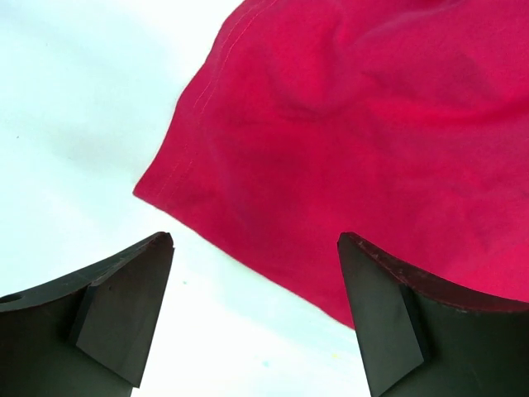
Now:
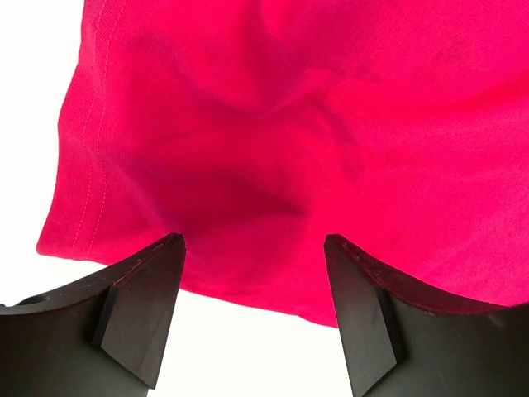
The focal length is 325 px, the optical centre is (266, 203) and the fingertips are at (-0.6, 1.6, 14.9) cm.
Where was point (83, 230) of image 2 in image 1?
[169, 184]
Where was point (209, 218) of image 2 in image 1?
[265, 196]
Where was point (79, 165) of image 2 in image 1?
[181, 133]
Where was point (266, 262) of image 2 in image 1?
[301, 247]
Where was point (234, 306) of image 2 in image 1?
[268, 283]
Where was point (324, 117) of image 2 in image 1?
[366, 122]
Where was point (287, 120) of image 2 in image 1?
[338, 120]
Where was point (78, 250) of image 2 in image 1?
[161, 199]
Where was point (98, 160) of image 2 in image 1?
[196, 132]
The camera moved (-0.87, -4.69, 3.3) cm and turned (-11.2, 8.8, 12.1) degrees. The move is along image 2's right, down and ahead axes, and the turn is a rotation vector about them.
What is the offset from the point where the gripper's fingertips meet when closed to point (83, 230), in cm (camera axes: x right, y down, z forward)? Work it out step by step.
Match in image 1: (169, 184)
Lens distortion: small
Without the rotation = (169, 184) rotated by (11.2, -8.8, -12.1) degrees = (99, 144)
Disparity in y = 144 - 230 = -86 px
Pixels from centre = 144 - 203 = -59 px
Depth = (focal length * move down - pixels from centre * move ahead) / disparity = (325 * (-4.69) - (-59) * 3.3) / (-86) = (-1524.25 - (-194.7)) / (-86) = -1329.55 / (-86) = 15.5 cm
Right of the camera = (x - centre x) * depth / focal length = (83 - 266) * 15.5 / 325 = -8.7 cm
Down from the camera = (y - centre y) * depth / focal length = (230 - 203) * 15.5 / 325 = 1.3 cm
Offset = (right, down, depth) - fingertips = (-8.7, 1.3, 15.5) - (-0.6, 1.6, 14.9) = (-8.1, -0.3, 0.6) cm
Between the fingers? no
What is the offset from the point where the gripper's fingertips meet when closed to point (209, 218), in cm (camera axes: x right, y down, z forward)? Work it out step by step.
Match in image 1: (265, 196)
Lens distortion: small
Without the rotation = (265, 196) rotated by (11.2, -8.8, -12.1) degrees = (206, 137)
Disparity in y = 137 - 218 = -81 px
Pixels from centre = 137 - 203 = -66 px
Depth = (focal length * move down - pixels from centre * move ahead) / disparity = (325 * (-4.69) - (-66) * 3.3) / (-81) = (-1524.25 - (-217.8)) / (-81) = -1306.45 / (-81) = 16.1 cm
Right of the camera = (x - centre x) * depth / focal length = (209 - 266) * 16.1 / 325 = -2.8 cm
Down from the camera = (y - centre y) * depth / focal length = (218 - 203) * 16.1 / 325 = 0.7 cm
Offset = (right, down, depth) - fingertips = (-2.8, 0.7, 16.1) - (-0.6, 1.6, 14.9) = (-2.2, -0.9, 1.2) cm
Between the fingers? maybe
